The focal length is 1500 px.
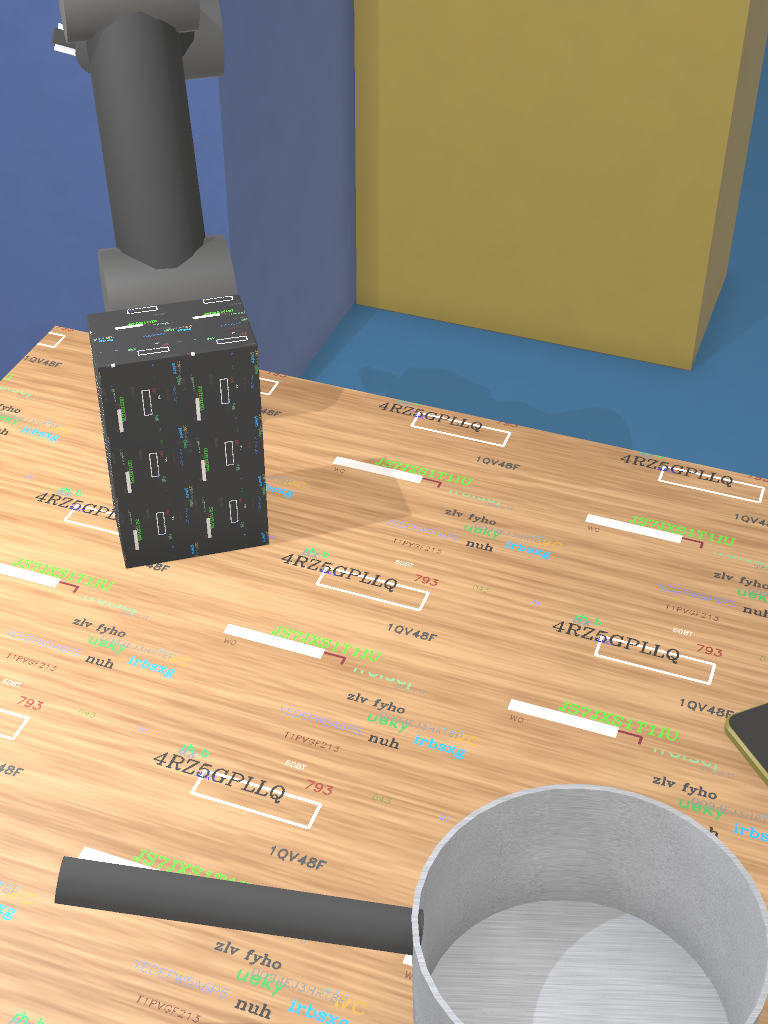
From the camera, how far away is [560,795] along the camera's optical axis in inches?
30.56

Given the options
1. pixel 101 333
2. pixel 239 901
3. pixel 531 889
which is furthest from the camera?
pixel 101 333

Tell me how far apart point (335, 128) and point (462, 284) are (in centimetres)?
33.0

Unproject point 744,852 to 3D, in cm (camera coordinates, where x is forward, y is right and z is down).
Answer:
(86.0, 20.6, 19.5)

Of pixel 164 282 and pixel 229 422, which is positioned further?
pixel 164 282

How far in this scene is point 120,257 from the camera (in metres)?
1.089

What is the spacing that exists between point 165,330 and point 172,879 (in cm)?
39.5

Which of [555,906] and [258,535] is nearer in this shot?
[555,906]

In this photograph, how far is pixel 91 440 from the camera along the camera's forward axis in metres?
1.160

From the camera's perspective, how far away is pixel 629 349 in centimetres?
235.7

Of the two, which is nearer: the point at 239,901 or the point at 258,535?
the point at 239,901

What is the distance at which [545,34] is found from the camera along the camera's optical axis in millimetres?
2096

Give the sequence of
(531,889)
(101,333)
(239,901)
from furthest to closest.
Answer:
(101,333), (531,889), (239,901)

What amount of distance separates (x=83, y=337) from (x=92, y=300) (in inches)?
33.48

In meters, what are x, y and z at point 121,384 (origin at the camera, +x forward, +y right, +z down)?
(0.950, -0.166, -0.080)

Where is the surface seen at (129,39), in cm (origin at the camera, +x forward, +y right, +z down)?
(103.7, -17.5, -32.6)

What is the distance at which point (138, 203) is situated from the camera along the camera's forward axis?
3.517ft

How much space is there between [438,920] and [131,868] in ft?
0.552

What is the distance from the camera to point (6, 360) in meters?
2.226

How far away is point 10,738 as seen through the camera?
92.4 centimetres

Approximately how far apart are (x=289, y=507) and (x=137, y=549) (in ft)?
0.400

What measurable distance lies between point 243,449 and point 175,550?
9.4cm

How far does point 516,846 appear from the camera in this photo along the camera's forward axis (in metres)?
0.794
